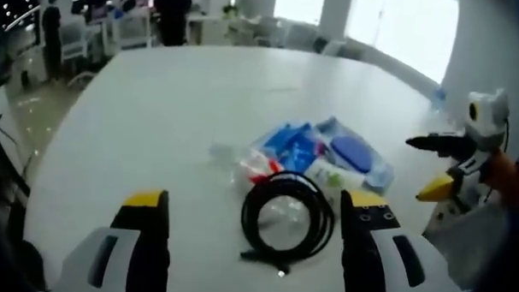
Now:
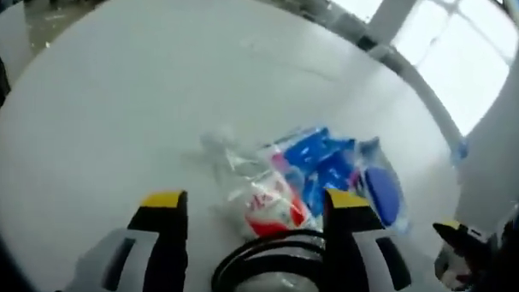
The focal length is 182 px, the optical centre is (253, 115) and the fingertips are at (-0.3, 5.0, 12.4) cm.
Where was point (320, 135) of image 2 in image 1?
[283, 127]
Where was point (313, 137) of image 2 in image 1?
[278, 129]
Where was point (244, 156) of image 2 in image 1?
[239, 154]
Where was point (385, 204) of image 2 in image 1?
[356, 159]
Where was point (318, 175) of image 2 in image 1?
[289, 151]
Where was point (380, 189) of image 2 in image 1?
[347, 150]
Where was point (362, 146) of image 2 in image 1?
[318, 126]
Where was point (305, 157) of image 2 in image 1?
[276, 142]
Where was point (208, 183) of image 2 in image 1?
[221, 175]
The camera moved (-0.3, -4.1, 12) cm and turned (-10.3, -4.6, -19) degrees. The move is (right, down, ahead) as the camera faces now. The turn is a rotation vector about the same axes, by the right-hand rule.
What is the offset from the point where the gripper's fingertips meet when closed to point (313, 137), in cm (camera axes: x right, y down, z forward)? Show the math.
In image 1: (278, 129)
Lens distortion: small
Without the rotation = (278, 129) rotated by (10.3, 4.6, 19) degrees = (292, 107)
Disparity in y = 107 - 137 = -30 px
Pixels from centre = 107 - 115 = -8 px
Depth = (focal length · move down - pixels from centre · move ahead) / disparity = (182 · (-4.1) - (-8) · 12) / (-30) = (-746.2 - (-96)) / (-30) = -650.2 / (-30) = 21.7 cm
Right of the camera ≈ 7.4 cm
Down from the camera ≈ 2.8 cm
Offset = (right, down, depth) - fingertips = (7.4, 2.8, 21.7) - (-0.3, 5.0, 12.4) = (7.7, -2.2, 9.3) cm
Would closing now pinch that exact spot? no
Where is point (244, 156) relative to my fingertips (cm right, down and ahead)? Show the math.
In image 1: (239, 154)
Lens distortion: small
Without the rotation = (239, 154) rotated by (10.3, 4.6, 19) degrees = (247, 117)
Disparity in y = 117 - 156 = -39 px
Pixels from centre = 117 - 115 = 2 px
Depth = (focal length · move down - pixels from centre · move ahead) / disparity = (182 · (-4.1) - 2 · 12) / (-39) = (-746.2 - 24) / (-39) = -770.2 / (-39) = 19.7 cm
Right of the camera = (x - centre x) · depth / focal length = (244 - 253) · 19.7 / 182 = -1.0 cm
Down from the camera = (y - centre y) · depth / focal length = (156 - 115) · 19.7 / 182 = 4.4 cm
Offset = (right, down, depth) - fingertips = (-1.0, 4.4, 19.7) - (-0.3, 5.0, 12.4) = (-0.7, -0.6, 7.3) cm
Would closing now pinch that exact spot? no
